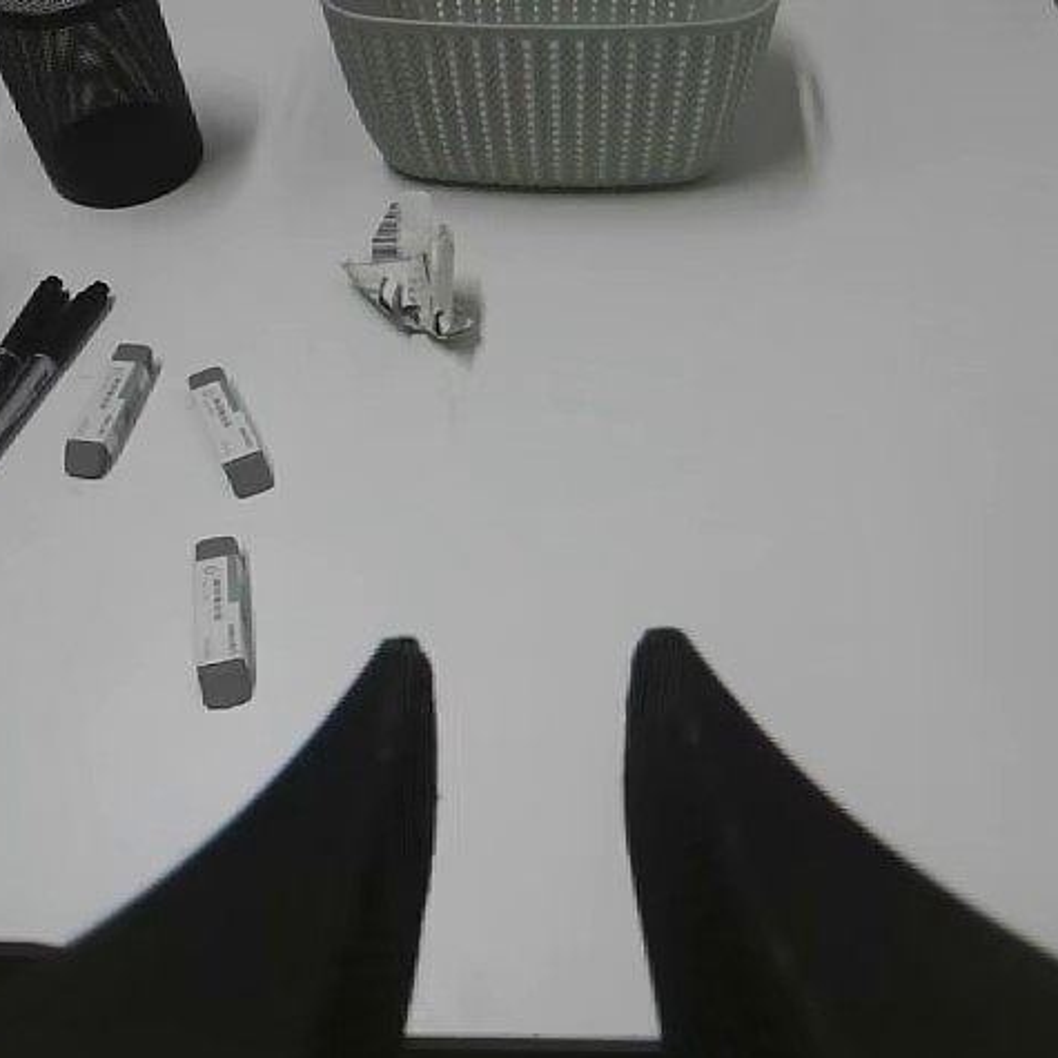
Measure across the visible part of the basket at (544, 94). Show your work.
Physical span ≈ 17.1 cm
Edges: (350, 93), (745, 93)
Span in pixels = 745 − 350 = 395 px
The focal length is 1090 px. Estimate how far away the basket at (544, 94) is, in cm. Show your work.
Distance from the camera = focal length × physical span / span in pixels = 1090 × 17.1 / 395 = 47.2 cm
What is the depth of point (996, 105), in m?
0.532
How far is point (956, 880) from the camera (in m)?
0.316
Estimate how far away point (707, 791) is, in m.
0.086
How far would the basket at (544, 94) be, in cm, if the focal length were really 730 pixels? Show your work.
Distance from the camera = focal length × physical span / span in pixels = 730 × 17.1 / 395 = 31.6 cm
